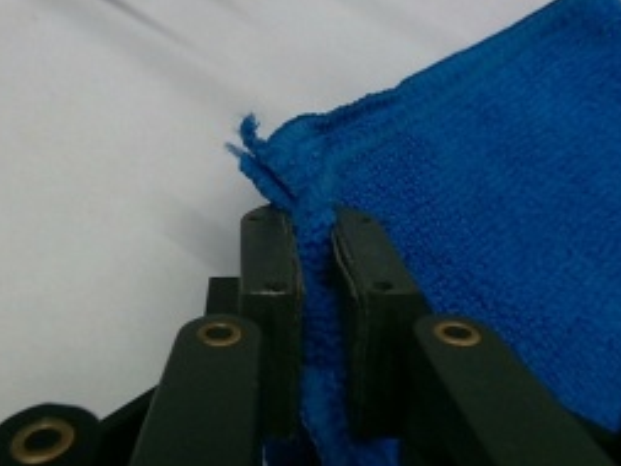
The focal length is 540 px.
1. What's the as-the-crow-flies distance from the blue towel @ column 524, row 165 to the surface at column 335, row 224? [inches] Number only.
2.2
2. How much distance separates the camera from the blue towel @ column 524, row 165? [inches] Number only.
5.1
3. Is the surface at column 551, row 307 in front of the surface at column 94, row 138, as seen from the camera?
yes
4. When you look at this photo, can you tell me which of the two, the surface at column 335, row 224 or the surface at column 305, row 128, is positioned farther away from the camera that took it?
surface at column 305, row 128
5. How far is the surface at column 94, row 138 to the surface at column 77, row 62? [inches] Number only.
1.1
